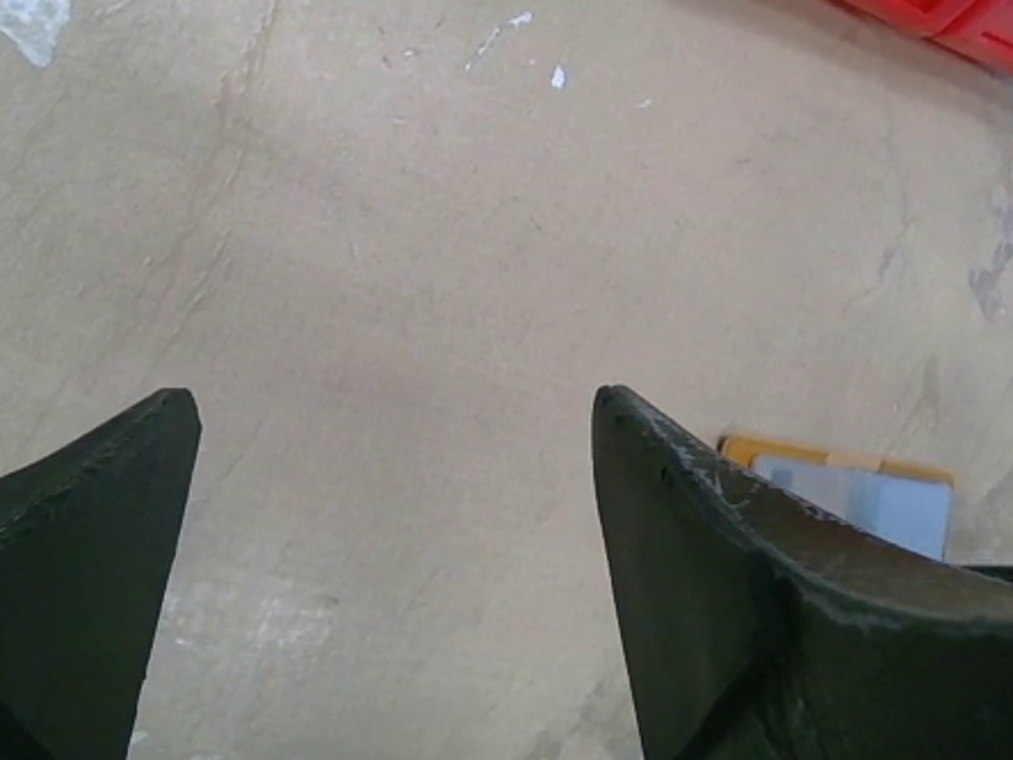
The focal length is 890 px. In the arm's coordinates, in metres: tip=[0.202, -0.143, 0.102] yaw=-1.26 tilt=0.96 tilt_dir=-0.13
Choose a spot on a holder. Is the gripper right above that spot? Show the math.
Holder: at (852, 491)
Going straight down, the gripper lands at: (219, 358)
Error right in the image ≈ 0.265 m
Error up in the image ≈ -0.070 m
Image right, in the arm's axes = (cos(yaw), sin(yaw)) = (cos(-1.26), sin(-1.26)) = (0.306, -0.952)
Image up, in the arm's axes = (-sin(yaw), cos(yaw)) = (0.952, 0.306)
Move = error right × image right + error up × image up = 0.265 × (0.306, -0.952) + (-0.070) × (0.952, 0.306) = (0.014, -0.274) m
New position = tip + move = (0.202, -0.143) + (0.014, -0.274) = (0.216, -0.417) m
Length of the move = √(0.014² + (-0.274)²) = 0.274 m
Lined up (within 0.02 m)? 0.274 ≥ 0.02, so no
